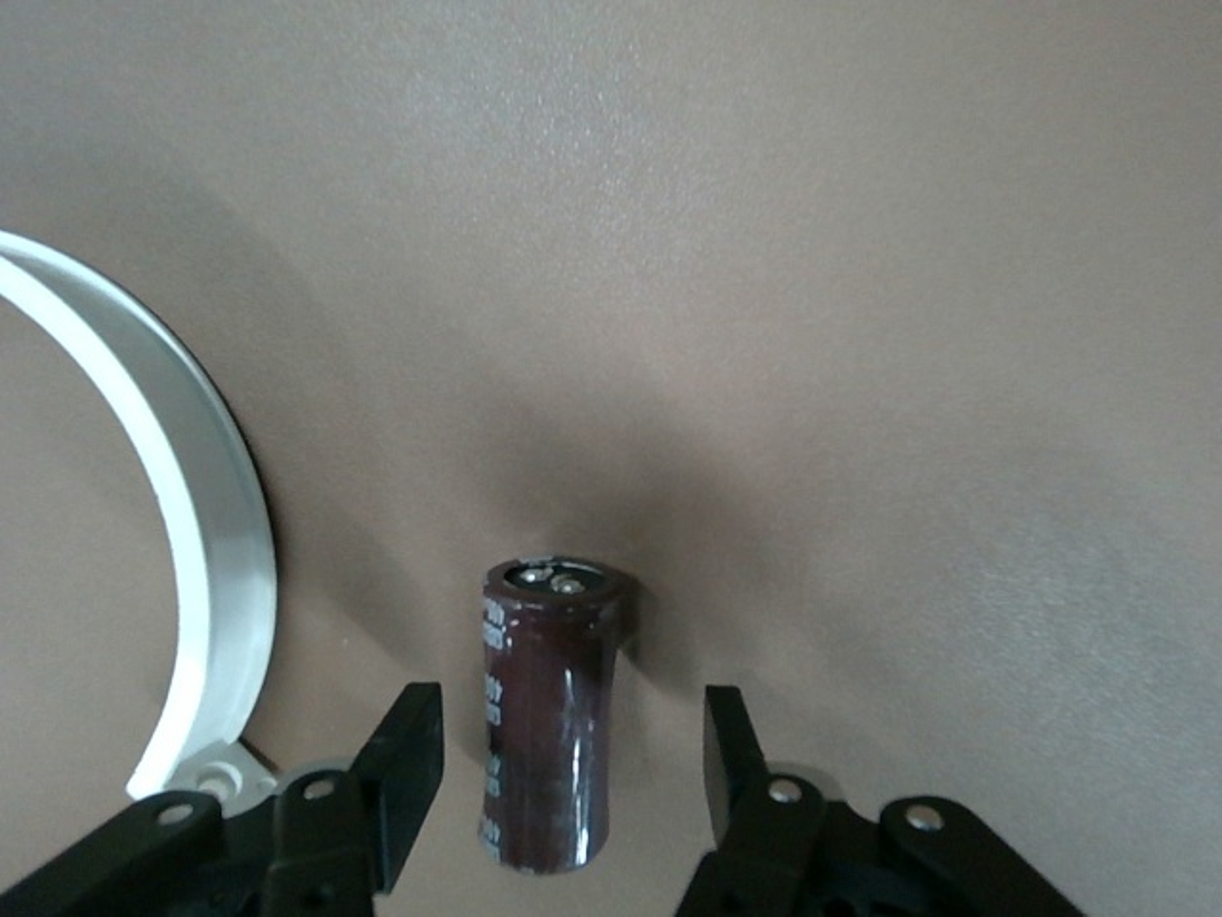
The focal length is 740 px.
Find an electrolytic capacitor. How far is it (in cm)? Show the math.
Position in the image: (548, 709)
Edges: (526, 870), (564, 556)
Size in the image = sqrt((564 - 526)**2 + (870 - 556)**2) = 316 px
True size ~ 6.6 cm
Depth = focal length * true size / size in the image = 740 * 6.6 / 316 = 15.5 cm
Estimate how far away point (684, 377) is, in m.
0.159
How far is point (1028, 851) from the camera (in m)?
0.168
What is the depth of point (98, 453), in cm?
18.2
